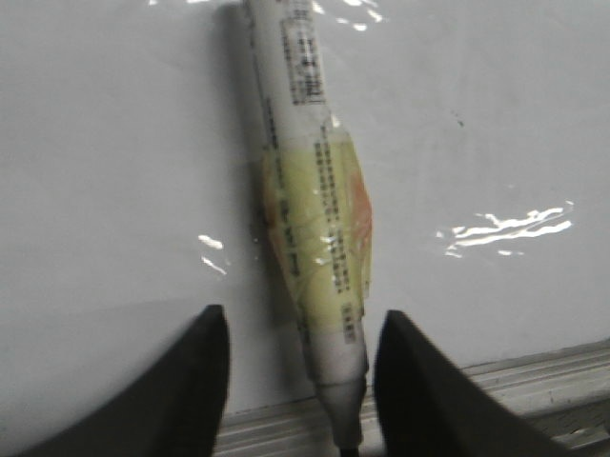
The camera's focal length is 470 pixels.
* **the spot at pixel column 93, row 206 range from camera (inches):** 5.1
* **the spot at pixel column 406, row 32 depth (from camera) (inches):** 6.1
* **the spot at pixel column 360, row 173/the spot at pixel column 285, row 183 farther from lens:** spot at pixel column 360, row 173
* **distance camera to the spot at pixel column 210, row 216 (inches):** 5.5
* **3D distance between the spot at pixel column 210, row 216 and the spot at pixel column 536, row 83 (inches):** 5.0
* **nearest pick (the spot at pixel column 176, row 27, the spot at pixel column 536, row 83):** spot at pixel column 176, row 27
